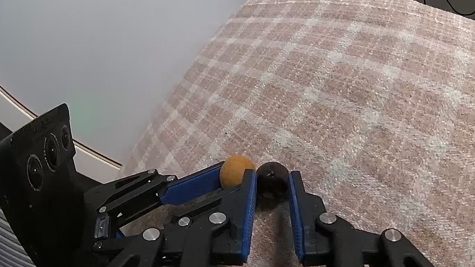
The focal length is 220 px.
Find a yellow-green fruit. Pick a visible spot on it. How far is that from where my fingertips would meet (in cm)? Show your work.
Where the fingertips would meet: at (271, 181), depth ≈ 12.9 cm
Yellow-green fruit: at (233, 169), depth ≈ 14.1 cm
Ahead = object depth − fingertip depth = 14.1 − 12.9 = 1.2 cm
Right of the fingertips ≈ -2.5 cm
Down from the fingertips ≈ -0.5 cm
Distance = √(ahead² + right² + down²) = √(1.2² + (-2.5)² + (-0.5)²) = 2.8 cm
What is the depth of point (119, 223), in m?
0.118
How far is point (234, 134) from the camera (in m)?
0.175
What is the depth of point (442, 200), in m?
0.080
